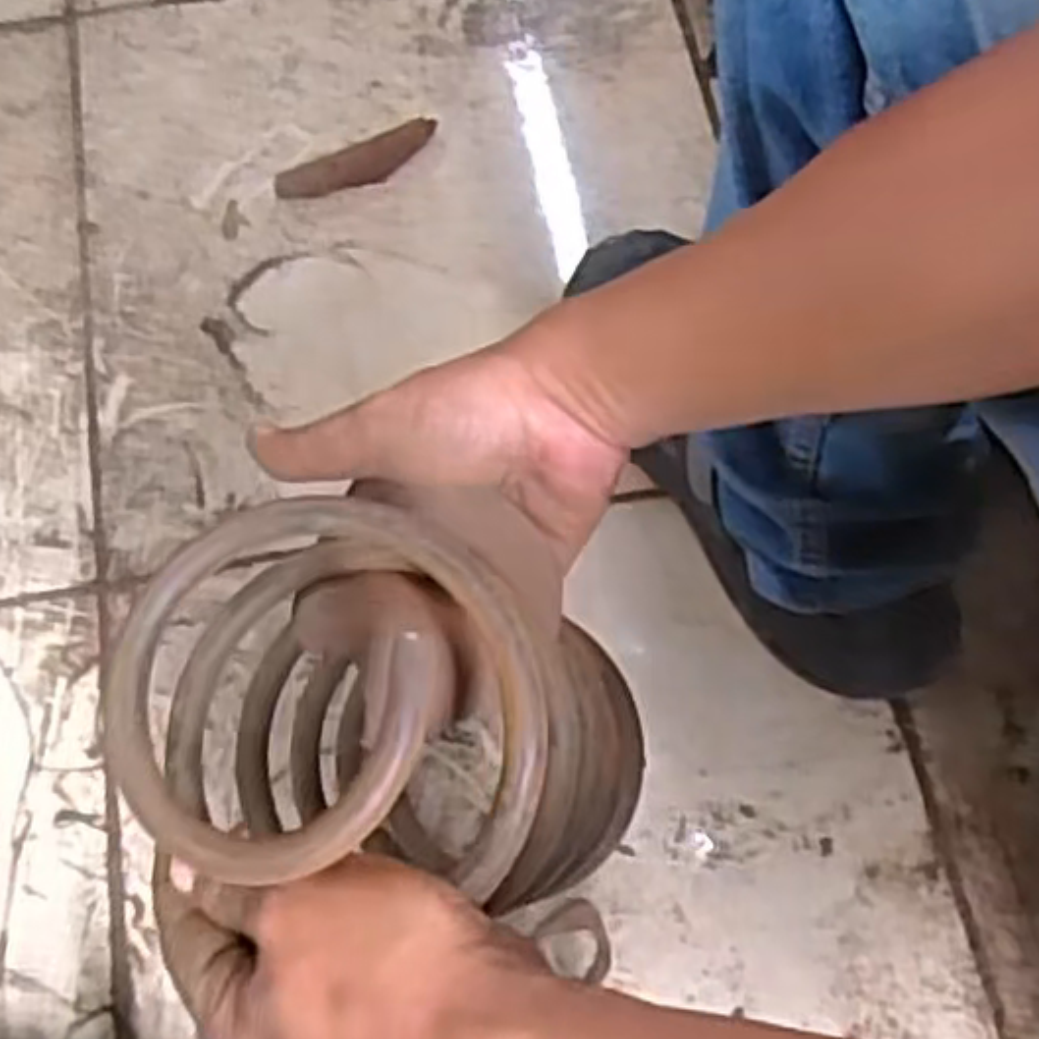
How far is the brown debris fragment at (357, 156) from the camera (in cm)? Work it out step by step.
Edges: (274, 194), (436, 131)
True size: about 11.0 cm
Size in the image = sqrt((436 - 274)^2 + (194 - 131)^2) = 174 px
Focal length: about 1260 px
Depth = focal length * true size / size in the image = 1260 * 11.0 / 174 = 79.7 cm
